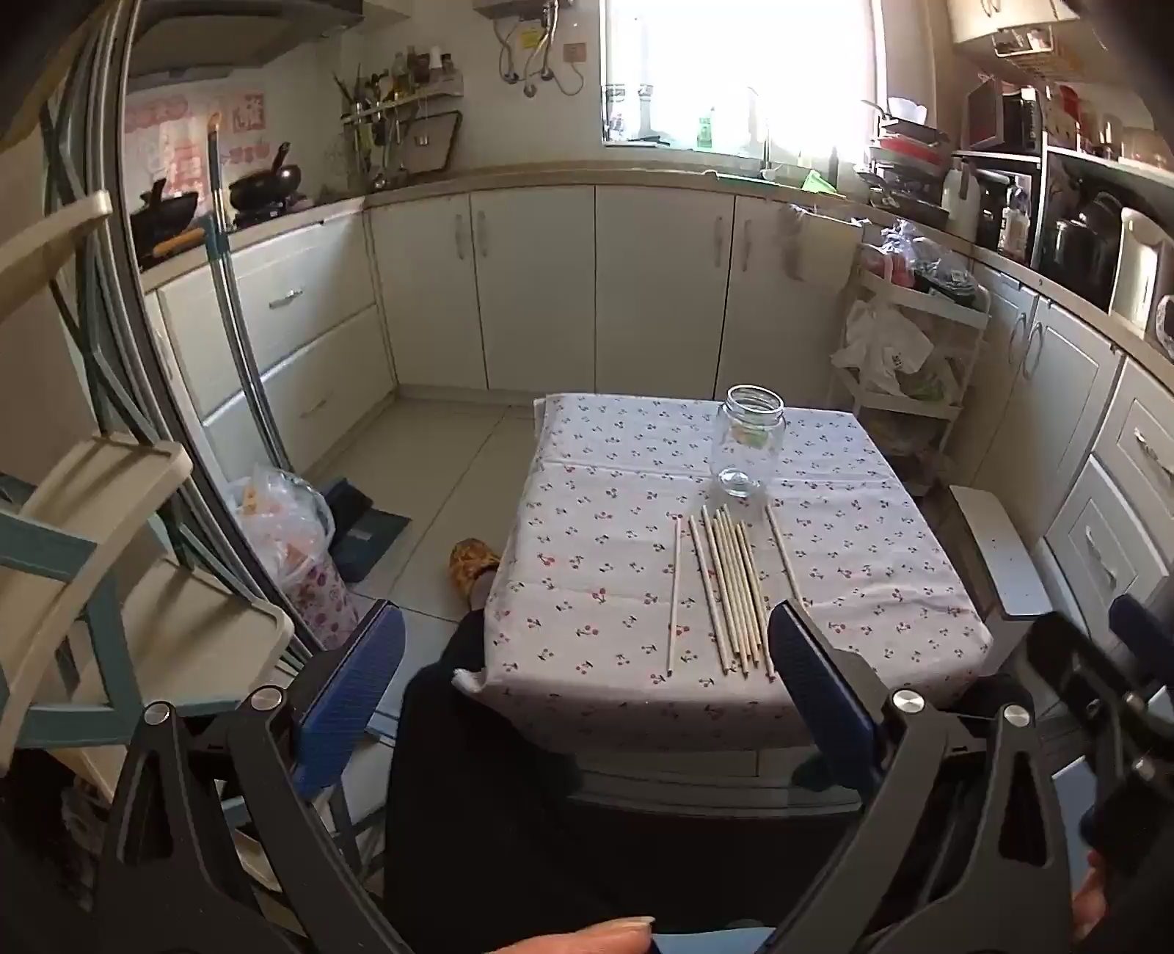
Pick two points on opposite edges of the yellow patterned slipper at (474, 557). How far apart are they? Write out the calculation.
Physical size ≈ 11.0 cm
Edges: (452, 581), (487, 544)
Size in the image = √((487 - 452)² + (581 - 544)²) = 51 px
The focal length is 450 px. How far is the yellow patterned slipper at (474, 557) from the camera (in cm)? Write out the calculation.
Depth = focal length · physical size / size in the image = 450 · 11.0 / 51 = 97.1 cm
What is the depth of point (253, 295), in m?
0.83
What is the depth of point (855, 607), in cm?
38.5
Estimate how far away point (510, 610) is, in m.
0.40
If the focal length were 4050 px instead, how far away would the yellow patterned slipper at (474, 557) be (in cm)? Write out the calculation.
Depth = focal length · physical size / size in the image = 4050 · 11.0 / 51 = 873.5 cm
